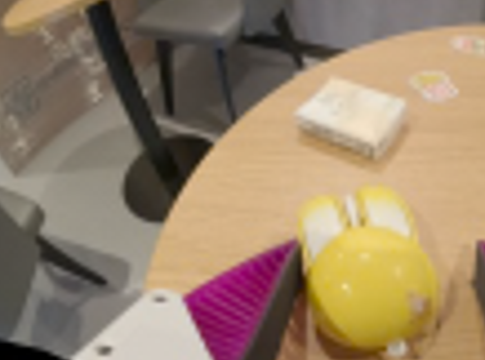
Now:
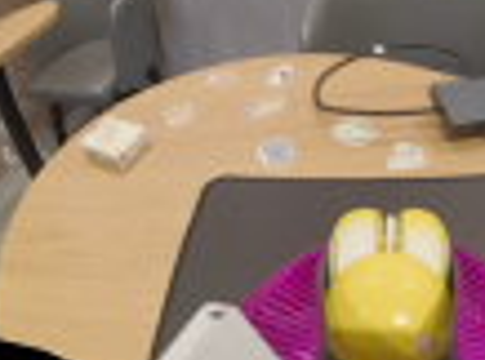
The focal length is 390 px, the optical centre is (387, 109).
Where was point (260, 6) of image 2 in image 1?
out of view
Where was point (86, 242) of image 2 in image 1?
hidden
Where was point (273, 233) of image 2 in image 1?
out of view
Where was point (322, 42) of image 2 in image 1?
out of view
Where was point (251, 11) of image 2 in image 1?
out of view
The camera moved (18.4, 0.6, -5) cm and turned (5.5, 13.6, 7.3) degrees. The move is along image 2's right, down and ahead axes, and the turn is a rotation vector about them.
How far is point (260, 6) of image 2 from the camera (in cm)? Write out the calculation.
Same point in image 1: out of view, so can't triangulate
Estimated depth: about 139.6 cm
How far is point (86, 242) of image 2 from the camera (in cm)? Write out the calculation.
Same point in image 1: hidden, so can't triangulate
Estimated depth: about 22.6 cm
